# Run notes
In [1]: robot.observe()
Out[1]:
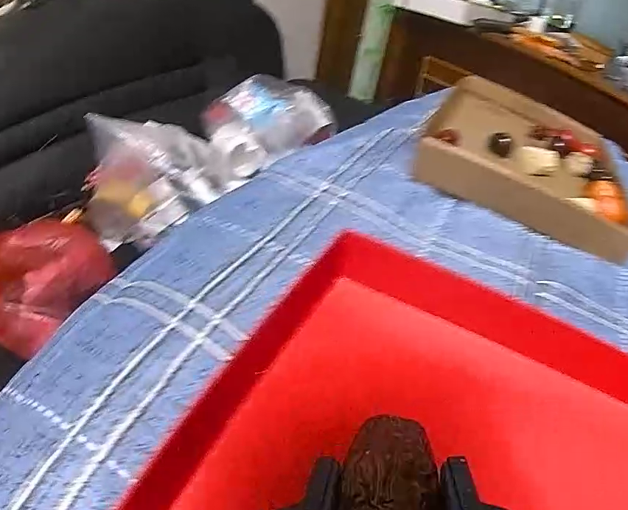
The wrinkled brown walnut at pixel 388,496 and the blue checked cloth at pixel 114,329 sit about 0.161 metres from each other.
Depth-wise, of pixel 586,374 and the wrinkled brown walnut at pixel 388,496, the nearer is the wrinkled brown walnut at pixel 388,496.
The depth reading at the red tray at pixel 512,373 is 0.216 metres.
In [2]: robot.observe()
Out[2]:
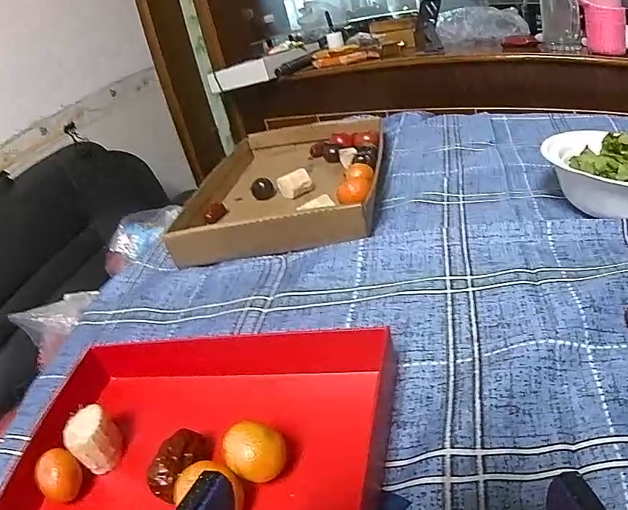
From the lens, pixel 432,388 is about 0.239 metres away.
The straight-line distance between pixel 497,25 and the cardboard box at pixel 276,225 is 0.878 metres.
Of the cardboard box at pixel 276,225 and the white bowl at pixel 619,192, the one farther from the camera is the cardboard box.
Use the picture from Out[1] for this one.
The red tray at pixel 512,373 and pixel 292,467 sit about 0.127 metres from each other.
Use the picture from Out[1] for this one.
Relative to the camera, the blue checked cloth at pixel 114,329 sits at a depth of 0.202 metres.
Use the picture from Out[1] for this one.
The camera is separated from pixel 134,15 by 0.874 metres.
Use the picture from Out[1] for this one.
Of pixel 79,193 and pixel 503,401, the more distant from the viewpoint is pixel 79,193.
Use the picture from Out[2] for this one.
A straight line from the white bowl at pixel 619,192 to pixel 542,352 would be 0.173 metres long.
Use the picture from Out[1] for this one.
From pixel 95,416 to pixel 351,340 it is 0.127 metres.
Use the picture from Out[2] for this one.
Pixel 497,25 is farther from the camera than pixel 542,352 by 0.701 metres.
